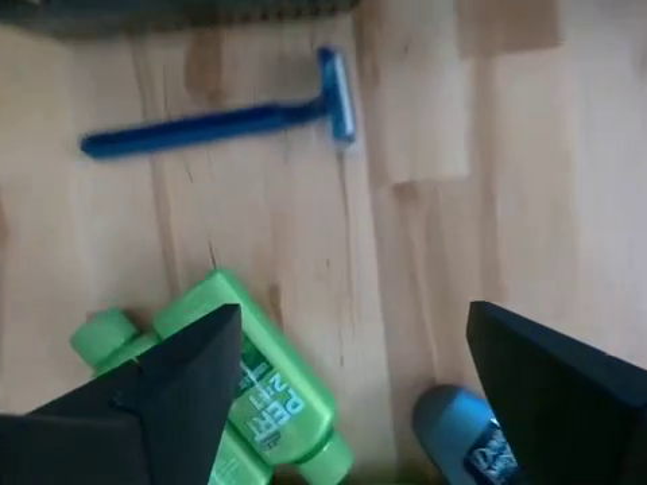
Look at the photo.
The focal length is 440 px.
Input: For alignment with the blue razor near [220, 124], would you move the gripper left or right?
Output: left
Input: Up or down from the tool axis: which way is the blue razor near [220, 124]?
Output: up
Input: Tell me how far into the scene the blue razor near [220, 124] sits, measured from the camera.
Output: 179 millimeters
